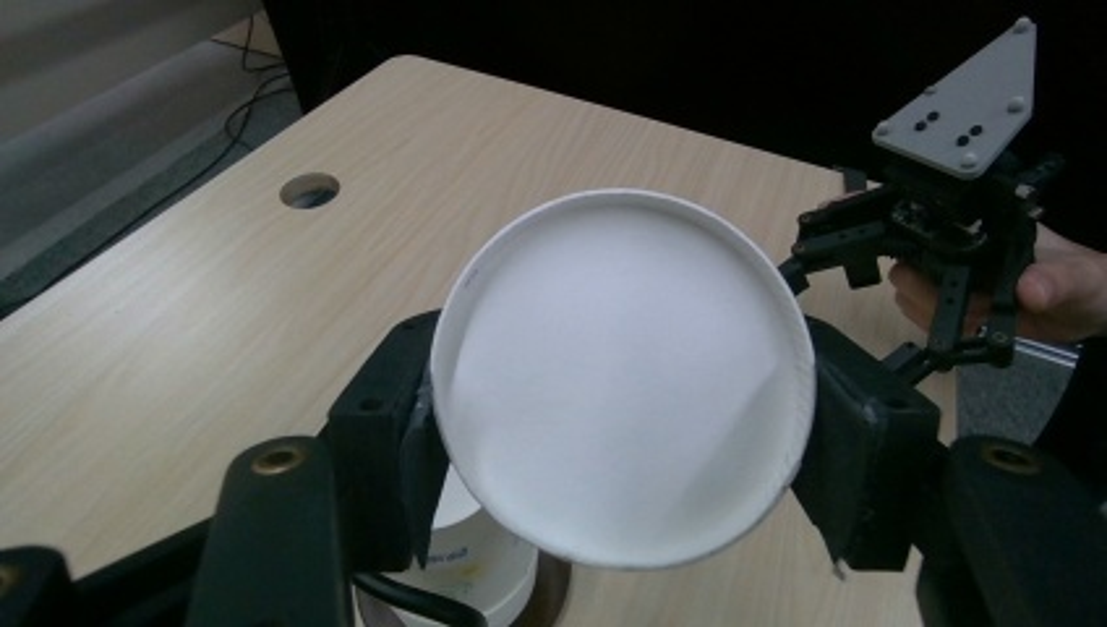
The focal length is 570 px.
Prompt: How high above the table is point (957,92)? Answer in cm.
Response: 18.3

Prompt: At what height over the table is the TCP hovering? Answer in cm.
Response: 21.6

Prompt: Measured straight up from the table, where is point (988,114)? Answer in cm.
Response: 18.3

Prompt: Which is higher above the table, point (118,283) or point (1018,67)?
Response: point (1018,67)

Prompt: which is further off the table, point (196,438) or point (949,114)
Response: point (949,114)

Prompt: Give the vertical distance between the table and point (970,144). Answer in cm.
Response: 17.4

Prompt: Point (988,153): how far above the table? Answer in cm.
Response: 17.5

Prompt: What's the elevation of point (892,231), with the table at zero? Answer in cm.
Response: 11.3

